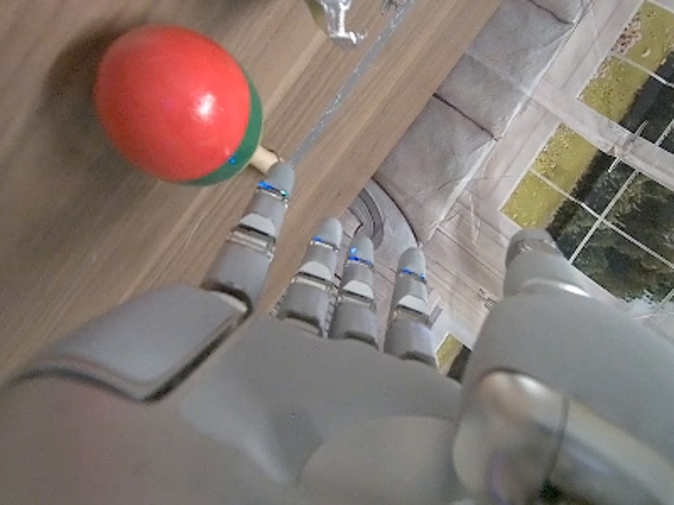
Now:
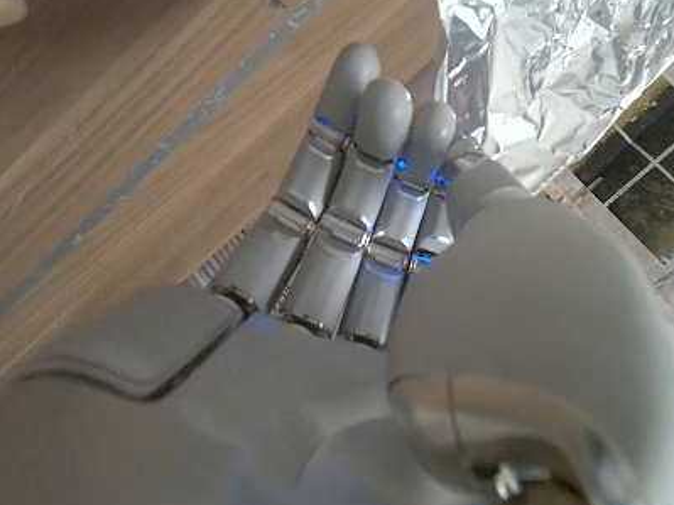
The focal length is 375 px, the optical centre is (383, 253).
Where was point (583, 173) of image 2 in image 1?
[627, 121]
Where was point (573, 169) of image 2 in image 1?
[617, 120]
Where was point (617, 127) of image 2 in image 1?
[649, 72]
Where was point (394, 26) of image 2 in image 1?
[448, 21]
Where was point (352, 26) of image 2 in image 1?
[425, 23]
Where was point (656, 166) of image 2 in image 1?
out of view
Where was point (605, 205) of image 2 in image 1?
[657, 144]
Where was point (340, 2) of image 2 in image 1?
[423, 0]
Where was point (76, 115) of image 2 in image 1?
hidden
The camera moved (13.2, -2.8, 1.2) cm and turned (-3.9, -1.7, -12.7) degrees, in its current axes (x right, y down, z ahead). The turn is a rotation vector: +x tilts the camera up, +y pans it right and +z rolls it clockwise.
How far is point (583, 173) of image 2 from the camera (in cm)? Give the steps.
In image 1: (627, 121)
Lens distortion: small, but non-square pixels can throw off triangulation
Estimated depth ~ 50.7 cm
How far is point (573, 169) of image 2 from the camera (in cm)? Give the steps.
In image 1: (617, 120)
Lens distortion: small, but non-square pixels can throw off triangulation
Estimated depth ~ 51.2 cm
